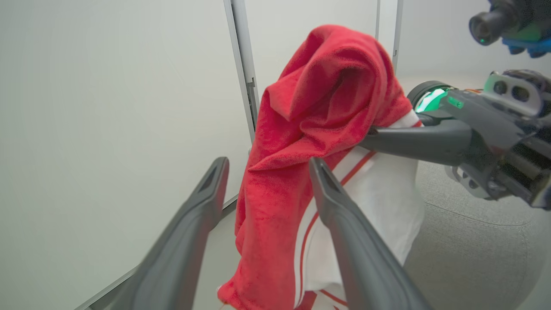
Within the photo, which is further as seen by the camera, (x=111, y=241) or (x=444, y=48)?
(x=444, y=48)

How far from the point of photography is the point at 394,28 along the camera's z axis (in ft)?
4.016

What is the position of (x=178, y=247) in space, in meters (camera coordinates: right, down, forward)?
(-0.029, 0.029, 0.062)

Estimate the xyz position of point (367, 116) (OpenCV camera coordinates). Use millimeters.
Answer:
(49, -17, 111)

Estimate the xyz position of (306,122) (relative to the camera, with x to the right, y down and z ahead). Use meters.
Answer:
(0.018, -0.016, 0.124)

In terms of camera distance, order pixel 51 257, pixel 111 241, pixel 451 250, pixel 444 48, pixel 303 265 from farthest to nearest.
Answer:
pixel 444 48, pixel 111 241, pixel 51 257, pixel 451 250, pixel 303 265

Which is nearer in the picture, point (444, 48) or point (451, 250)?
point (451, 250)

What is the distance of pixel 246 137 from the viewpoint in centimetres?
82.6

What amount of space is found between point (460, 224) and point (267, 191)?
377 mm

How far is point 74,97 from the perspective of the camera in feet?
1.454

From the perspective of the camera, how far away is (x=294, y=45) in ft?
2.864

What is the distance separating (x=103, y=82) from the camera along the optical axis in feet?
1.557

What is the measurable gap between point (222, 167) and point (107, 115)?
1.835 feet

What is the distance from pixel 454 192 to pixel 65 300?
935 millimetres

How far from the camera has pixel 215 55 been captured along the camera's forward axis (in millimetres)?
651

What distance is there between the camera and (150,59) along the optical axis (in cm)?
53.2

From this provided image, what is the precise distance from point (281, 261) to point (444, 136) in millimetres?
116

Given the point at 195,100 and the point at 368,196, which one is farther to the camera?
the point at 195,100

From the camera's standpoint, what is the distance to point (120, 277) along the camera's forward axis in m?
0.603

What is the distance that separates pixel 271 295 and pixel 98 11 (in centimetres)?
62.8

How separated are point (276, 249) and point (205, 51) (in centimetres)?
65.4

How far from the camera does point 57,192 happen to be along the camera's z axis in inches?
18.10

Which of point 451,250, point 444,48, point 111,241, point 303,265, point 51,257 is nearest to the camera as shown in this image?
point 303,265
